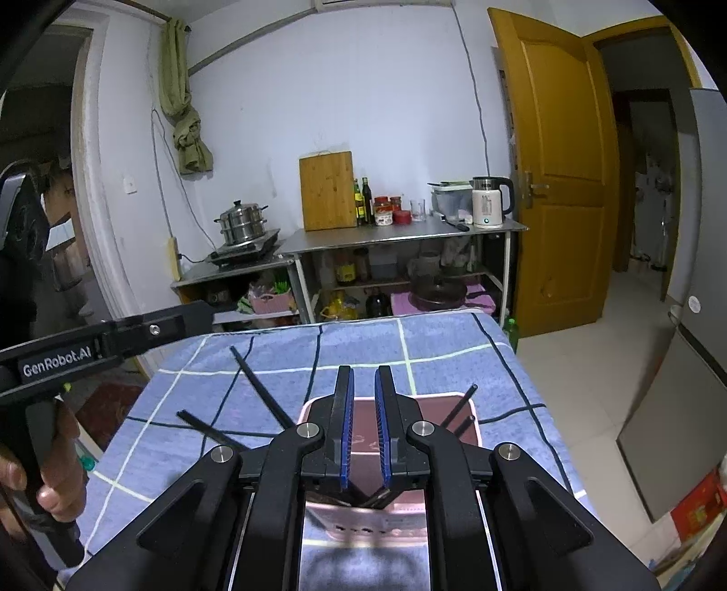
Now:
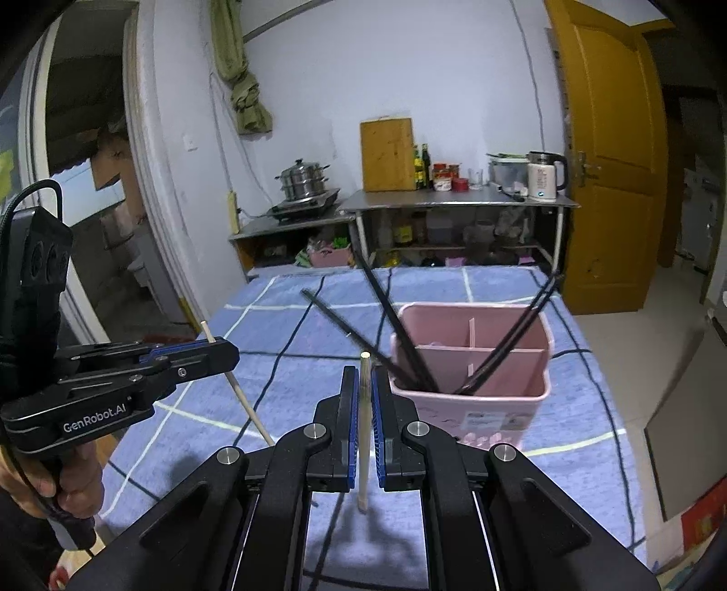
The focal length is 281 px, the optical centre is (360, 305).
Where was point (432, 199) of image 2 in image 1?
[373, 235]
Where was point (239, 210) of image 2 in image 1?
[180, 256]
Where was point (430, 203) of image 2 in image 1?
[370, 241]
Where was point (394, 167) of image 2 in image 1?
[333, 203]
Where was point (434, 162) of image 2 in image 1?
[375, 195]
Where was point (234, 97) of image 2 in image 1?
[175, 134]
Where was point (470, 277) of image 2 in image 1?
[405, 329]
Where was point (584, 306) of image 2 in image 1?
[540, 326]
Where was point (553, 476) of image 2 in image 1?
hidden
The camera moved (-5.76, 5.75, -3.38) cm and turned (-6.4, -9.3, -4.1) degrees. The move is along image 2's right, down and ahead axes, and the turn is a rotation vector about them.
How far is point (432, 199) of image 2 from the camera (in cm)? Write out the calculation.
Match in image 1: (373, 235)
Lens distortion: too large to triangulate
Estimated depth: about 124.0 cm
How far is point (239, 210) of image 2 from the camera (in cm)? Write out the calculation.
Match in image 1: (180, 256)
Lens distortion: too large to triangulate
Estimated depth: about 142.0 cm
